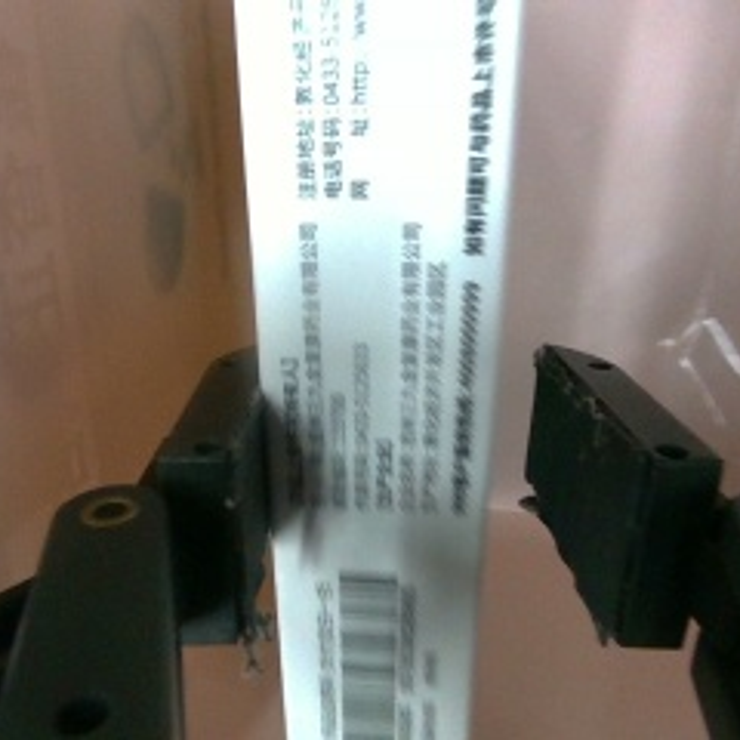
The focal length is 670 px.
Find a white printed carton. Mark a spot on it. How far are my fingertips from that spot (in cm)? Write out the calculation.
Where the fingertips would meet: at (394, 408), depth ≈ 11.2 cm
White printed carton: at (383, 198), depth ≈ 7.2 cm
Ahead = object depth − fingertip depth = 7.2 − 11.2 = -4.0 cm
Right of the fingertips ≈ -0.4 cm
Down from the fingertips ≈ -2.5 cm
Distance = √(ahead² + right² + down²) = √((-4.0)² + (-0.4)² + (-2.5)²) = 4.7 cm
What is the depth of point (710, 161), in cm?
14.9
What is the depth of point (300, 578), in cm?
9.0
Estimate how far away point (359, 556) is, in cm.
8.8
